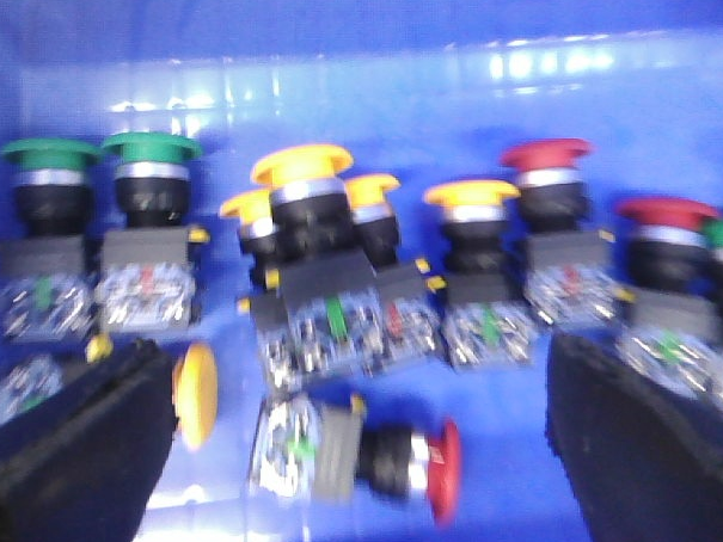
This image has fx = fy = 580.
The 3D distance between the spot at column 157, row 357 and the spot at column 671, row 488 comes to 7.7 centimetres.
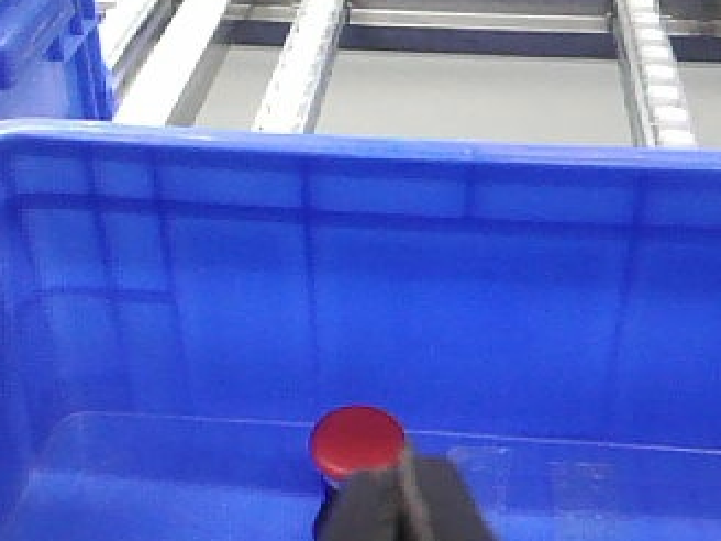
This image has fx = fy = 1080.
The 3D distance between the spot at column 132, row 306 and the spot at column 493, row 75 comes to 62.0 centimetres.
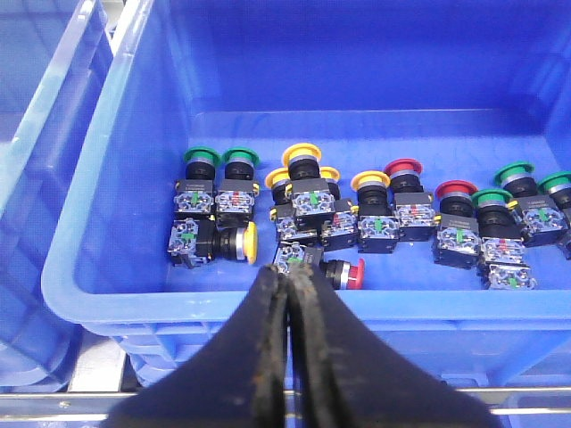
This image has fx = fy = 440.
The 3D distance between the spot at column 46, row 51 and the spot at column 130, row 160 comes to 22.5 centimetres.
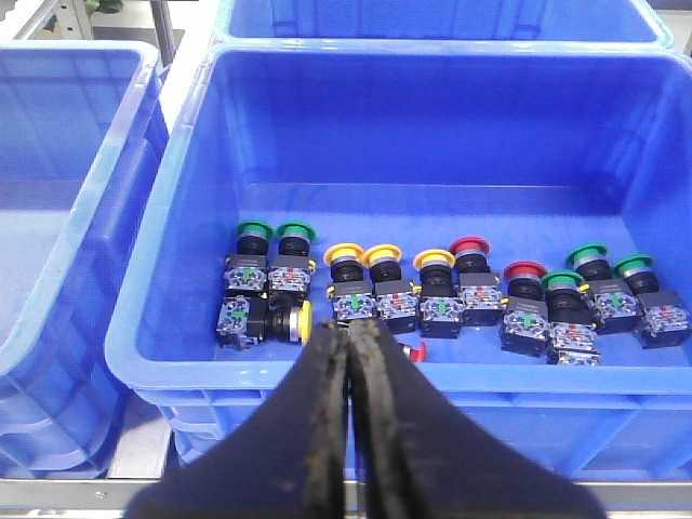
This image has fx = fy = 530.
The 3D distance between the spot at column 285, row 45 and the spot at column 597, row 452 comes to 39.2 centimetres.
